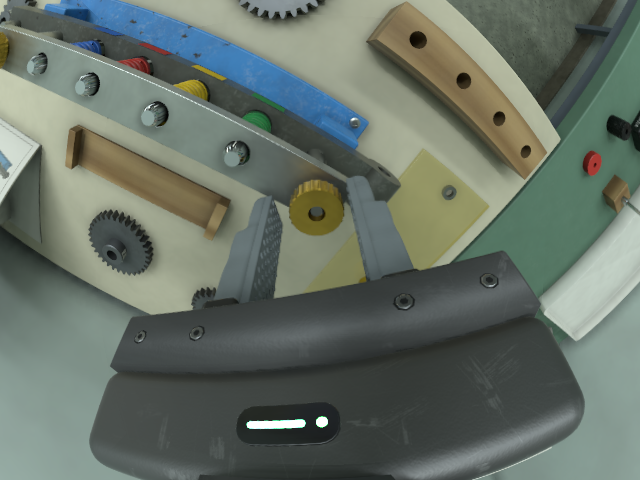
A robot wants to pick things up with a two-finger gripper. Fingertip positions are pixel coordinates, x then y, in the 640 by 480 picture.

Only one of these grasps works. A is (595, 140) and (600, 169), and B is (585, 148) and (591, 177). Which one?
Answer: B

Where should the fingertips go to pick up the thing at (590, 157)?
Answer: [[582, 178], [597, 144]]

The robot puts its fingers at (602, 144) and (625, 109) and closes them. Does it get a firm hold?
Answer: Yes

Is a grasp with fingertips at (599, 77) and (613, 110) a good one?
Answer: No

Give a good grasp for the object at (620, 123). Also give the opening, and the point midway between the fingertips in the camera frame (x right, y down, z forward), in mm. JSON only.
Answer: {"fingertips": [[610, 140], [618, 109]], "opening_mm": 49, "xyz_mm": [404, -158, 219]}

